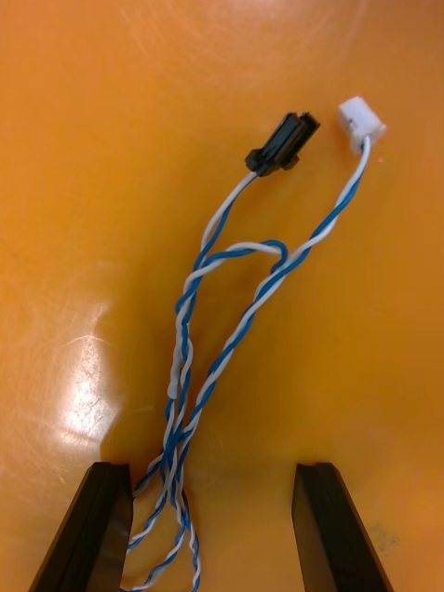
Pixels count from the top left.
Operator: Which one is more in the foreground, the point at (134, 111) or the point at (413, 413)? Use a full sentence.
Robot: Of the point at (134, 111) and the point at (413, 413), the shallower in depth is the point at (134, 111).
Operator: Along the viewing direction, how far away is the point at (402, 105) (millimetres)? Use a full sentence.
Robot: From the viewpoint of this photo, the point at (402, 105) is 72 mm away.
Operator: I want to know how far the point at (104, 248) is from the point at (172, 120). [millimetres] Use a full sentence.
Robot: The distance of the point at (104, 248) from the point at (172, 120) is about 31 mm.
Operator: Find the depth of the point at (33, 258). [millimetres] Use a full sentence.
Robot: The camera's distance to the point at (33, 258) comes out to 84 mm.
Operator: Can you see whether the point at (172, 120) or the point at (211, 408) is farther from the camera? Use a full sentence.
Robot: In this photo, of the point at (172, 120) and the point at (211, 408), the more distant one is the point at (211, 408).
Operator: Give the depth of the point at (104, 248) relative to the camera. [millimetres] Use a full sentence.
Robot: The point at (104, 248) is at a depth of 83 mm.
